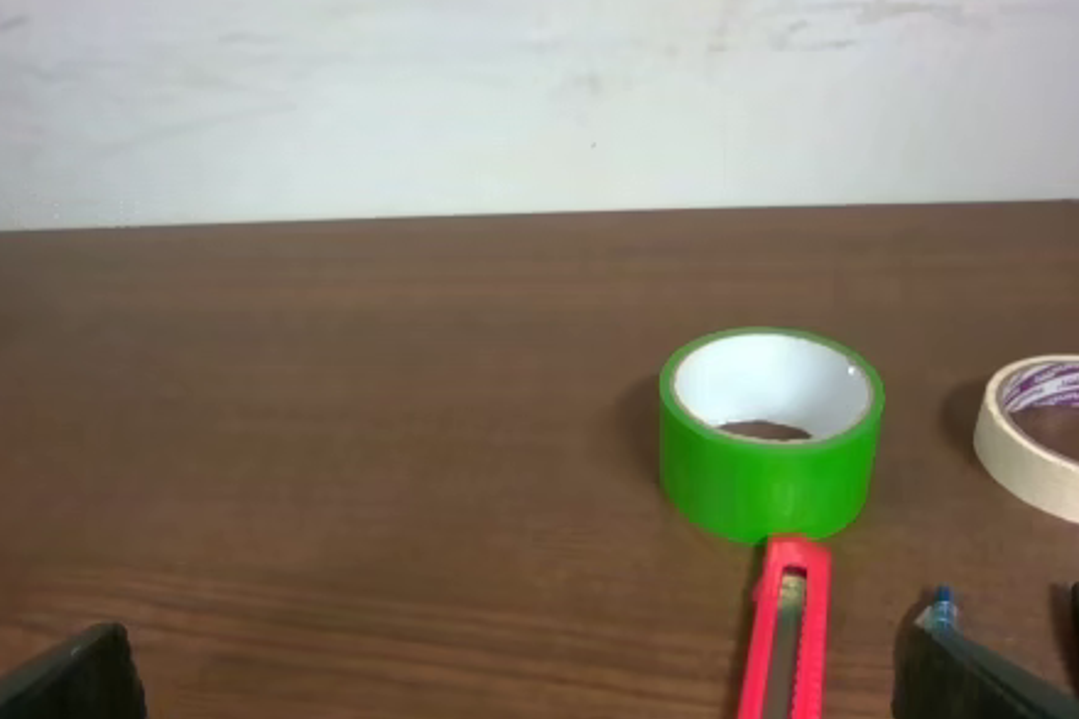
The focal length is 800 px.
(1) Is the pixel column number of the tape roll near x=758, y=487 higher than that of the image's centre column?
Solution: yes
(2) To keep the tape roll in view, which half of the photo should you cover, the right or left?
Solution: left
